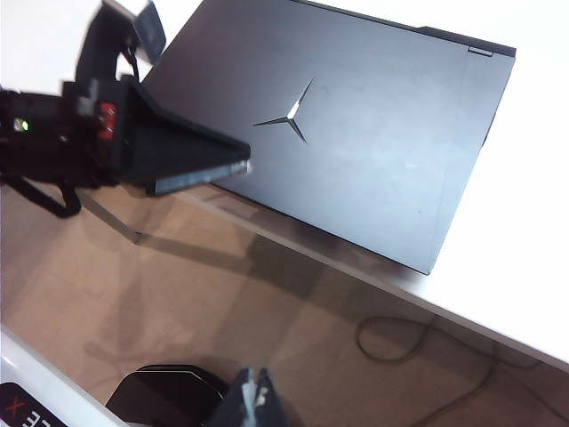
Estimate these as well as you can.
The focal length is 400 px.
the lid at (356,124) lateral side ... Right.
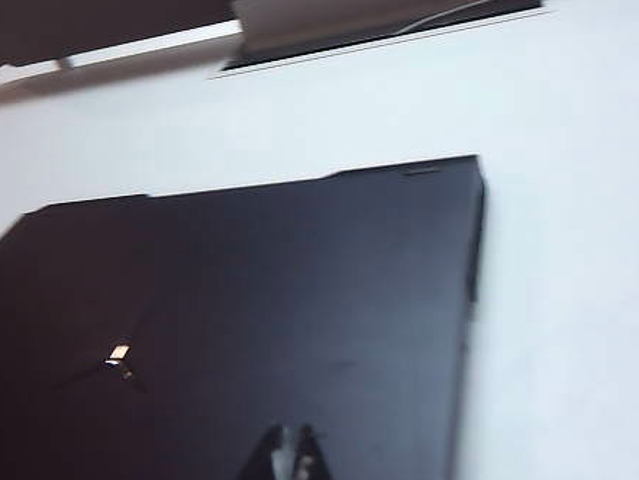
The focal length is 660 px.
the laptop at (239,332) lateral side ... Left.
